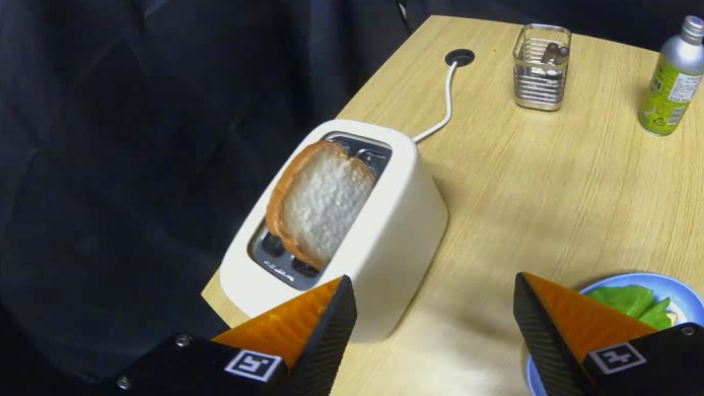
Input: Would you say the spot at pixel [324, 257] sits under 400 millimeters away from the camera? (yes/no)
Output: yes
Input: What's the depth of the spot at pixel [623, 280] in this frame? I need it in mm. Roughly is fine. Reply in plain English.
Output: Estimated at 243 millimeters.
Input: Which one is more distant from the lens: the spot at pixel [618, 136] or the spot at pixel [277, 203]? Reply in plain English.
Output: The spot at pixel [618, 136] is further away.
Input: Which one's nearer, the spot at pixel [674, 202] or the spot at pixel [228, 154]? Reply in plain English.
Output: The spot at pixel [674, 202] is nearer the lens.
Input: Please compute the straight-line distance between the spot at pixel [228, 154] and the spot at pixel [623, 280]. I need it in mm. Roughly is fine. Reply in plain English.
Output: Estimated: 841 millimeters.
